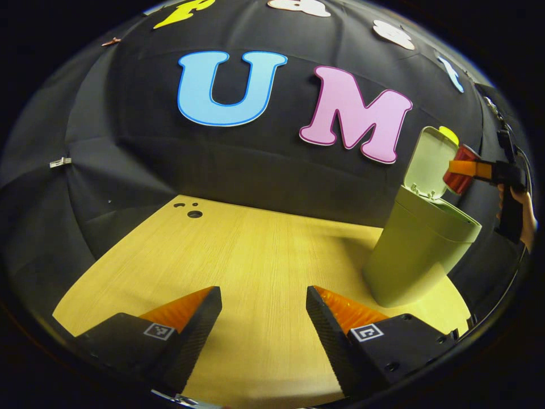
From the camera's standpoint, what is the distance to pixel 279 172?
0.585 m

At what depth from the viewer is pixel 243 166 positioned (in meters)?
0.574

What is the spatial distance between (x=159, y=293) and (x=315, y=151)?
595 mm

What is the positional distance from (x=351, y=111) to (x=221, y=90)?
1.313ft

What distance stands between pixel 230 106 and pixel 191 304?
542 mm

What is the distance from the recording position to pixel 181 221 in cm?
53.5

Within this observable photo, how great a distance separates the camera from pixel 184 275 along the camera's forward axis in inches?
13.39

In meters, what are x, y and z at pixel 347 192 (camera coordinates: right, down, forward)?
(0.272, -0.049, 0.622)

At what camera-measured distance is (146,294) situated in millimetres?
255

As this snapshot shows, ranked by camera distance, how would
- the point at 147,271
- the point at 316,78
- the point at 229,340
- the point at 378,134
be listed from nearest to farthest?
the point at 229,340
the point at 147,271
the point at 316,78
the point at 378,134

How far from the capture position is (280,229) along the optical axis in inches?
24.04

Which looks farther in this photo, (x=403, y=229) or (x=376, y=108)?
(x=376, y=108)

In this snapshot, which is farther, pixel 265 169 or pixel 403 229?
pixel 265 169

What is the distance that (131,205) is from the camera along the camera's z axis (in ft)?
1.895

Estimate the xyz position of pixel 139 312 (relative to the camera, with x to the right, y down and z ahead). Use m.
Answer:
(-0.244, 0.226, 0.210)

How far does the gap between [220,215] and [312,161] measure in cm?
37.6

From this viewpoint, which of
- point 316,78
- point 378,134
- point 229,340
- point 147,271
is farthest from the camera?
point 378,134

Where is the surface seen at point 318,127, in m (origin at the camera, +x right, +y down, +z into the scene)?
(0.140, -0.264, 0.494)

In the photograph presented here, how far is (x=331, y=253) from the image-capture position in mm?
536

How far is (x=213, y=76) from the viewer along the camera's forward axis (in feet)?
1.312

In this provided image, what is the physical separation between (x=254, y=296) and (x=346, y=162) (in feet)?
1.699

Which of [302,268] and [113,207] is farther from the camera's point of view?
[113,207]

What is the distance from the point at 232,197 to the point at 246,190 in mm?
74
